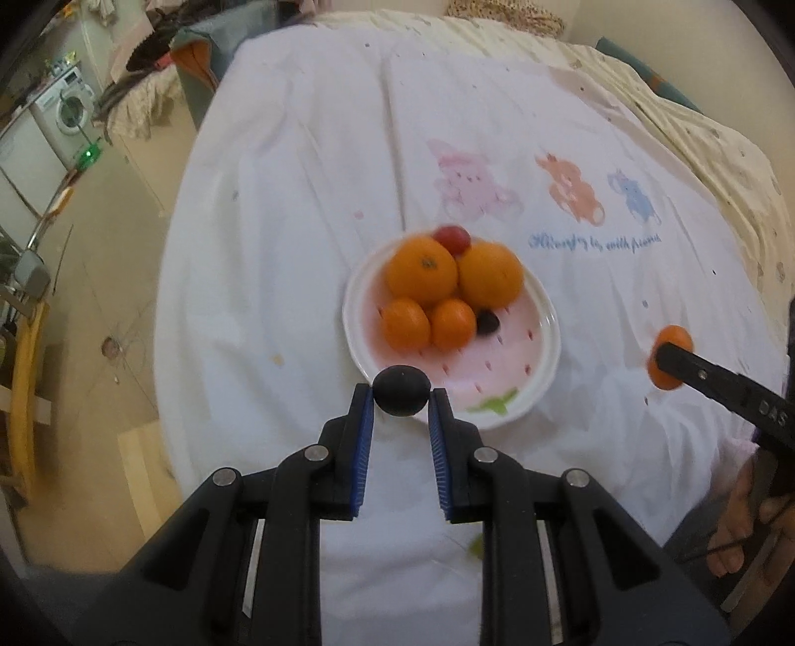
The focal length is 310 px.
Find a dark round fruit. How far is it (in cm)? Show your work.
Location: (401, 390)
Opposite edges: (401, 365), (401, 417)
Size in the image = 417 - 365 = 52 px
Physical size ≈ 2.1 cm
Depth = focal length × physical size / size in the image = 310 × 2.1 / 52 = 12.5 cm
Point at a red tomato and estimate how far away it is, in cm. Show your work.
Location: (453, 237)
Opposite edges: (441, 226), (466, 249)
Size in the image = √((466 - 441)² + (249 - 226)²) = 34 px
Physical size ≈ 3.2 cm
Depth = focal length × physical size / size in the image = 310 × 3.2 / 34 = 29.2 cm
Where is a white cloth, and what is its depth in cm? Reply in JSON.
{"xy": [572, 308], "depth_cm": 29.1}
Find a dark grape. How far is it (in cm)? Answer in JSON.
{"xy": [488, 322], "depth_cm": 26.8}
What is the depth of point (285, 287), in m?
0.26
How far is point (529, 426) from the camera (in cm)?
24.1
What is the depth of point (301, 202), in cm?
30.4
